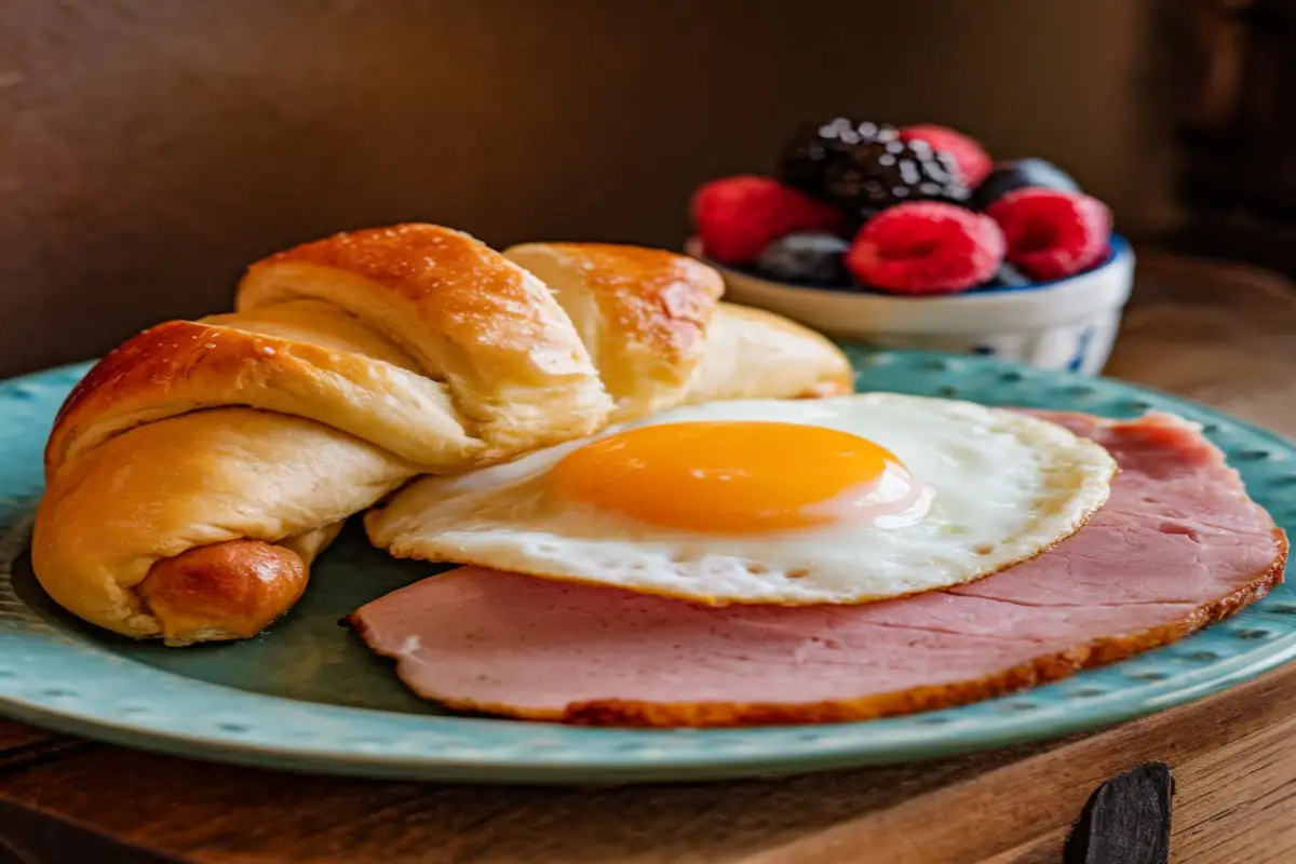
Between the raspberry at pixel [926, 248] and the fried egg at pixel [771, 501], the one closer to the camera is the fried egg.
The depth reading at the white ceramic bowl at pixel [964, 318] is 0.398m.
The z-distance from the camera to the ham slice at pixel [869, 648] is 0.273m.
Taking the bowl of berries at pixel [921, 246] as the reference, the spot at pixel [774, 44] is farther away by 0.101m.
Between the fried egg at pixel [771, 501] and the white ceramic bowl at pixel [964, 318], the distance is 0.115m.
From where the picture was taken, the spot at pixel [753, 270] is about 0.421m away.
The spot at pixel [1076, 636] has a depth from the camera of 0.273m.
